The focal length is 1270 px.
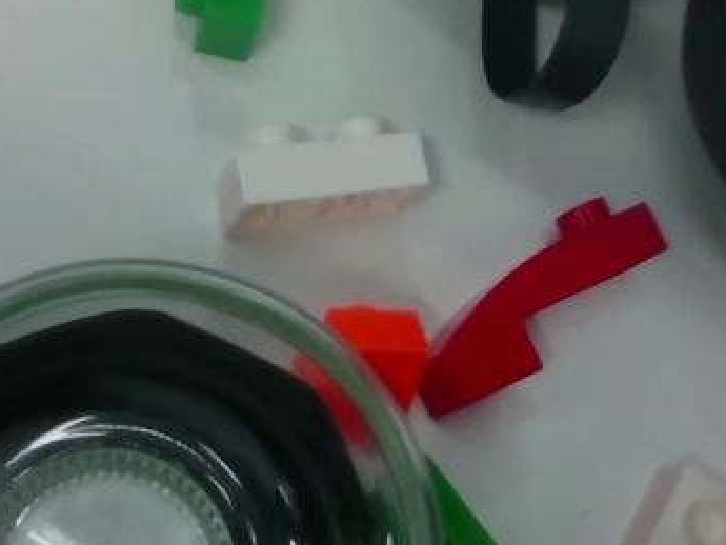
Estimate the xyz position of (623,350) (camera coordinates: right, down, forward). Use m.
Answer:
(0.046, 0.014, 0.228)

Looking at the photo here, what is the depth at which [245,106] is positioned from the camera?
219 millimetres

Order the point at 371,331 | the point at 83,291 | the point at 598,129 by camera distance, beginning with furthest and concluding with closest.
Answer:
the point at 598,129
the point at 371,331
the point at 83,291

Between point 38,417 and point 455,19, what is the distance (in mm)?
110

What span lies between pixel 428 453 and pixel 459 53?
73 mm

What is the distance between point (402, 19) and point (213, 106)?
0.131ft

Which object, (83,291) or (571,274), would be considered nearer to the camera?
(83,291)

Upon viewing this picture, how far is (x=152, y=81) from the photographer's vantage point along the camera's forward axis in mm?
215

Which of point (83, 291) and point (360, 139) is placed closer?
point (83, 291)

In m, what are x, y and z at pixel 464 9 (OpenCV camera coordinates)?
(0.018, -0.048, 0.237)

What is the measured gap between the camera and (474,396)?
0.668 feet

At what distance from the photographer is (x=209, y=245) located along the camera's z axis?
21.0 centimetres

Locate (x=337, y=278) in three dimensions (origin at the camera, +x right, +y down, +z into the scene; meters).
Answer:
(-0.004, 0.001, 0.215)

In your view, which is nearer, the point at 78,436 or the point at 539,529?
the point at 78,436

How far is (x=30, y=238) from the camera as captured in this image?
0.660ft

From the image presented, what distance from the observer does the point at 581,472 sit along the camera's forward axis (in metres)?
0.219

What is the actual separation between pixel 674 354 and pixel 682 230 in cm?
2.4

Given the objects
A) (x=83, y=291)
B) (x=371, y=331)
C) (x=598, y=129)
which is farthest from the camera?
(x=598, y=129)

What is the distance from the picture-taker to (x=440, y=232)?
0.732ft

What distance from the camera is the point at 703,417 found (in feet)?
0.751

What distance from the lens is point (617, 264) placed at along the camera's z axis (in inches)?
8.56

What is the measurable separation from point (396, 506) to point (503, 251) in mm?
67

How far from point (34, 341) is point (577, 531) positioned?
0.325 ft
